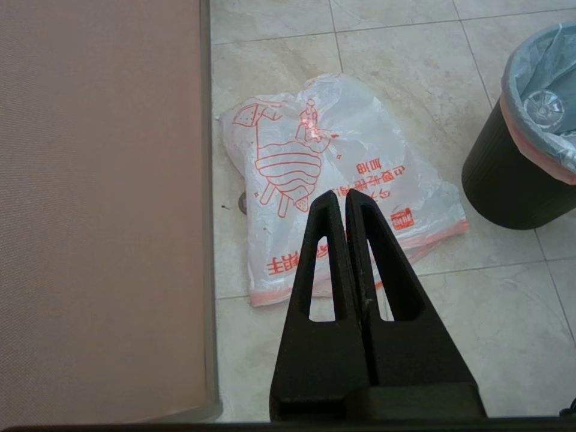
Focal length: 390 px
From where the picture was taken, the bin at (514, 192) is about 61.5 centimetres away.
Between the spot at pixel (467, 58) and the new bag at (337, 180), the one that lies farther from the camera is the spot at pixel (467, 58).
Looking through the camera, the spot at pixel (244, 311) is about 68.7 centimetres away.
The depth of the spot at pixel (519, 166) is 56.1 centimetres.
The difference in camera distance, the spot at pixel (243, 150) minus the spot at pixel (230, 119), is -11.7 centimetres.
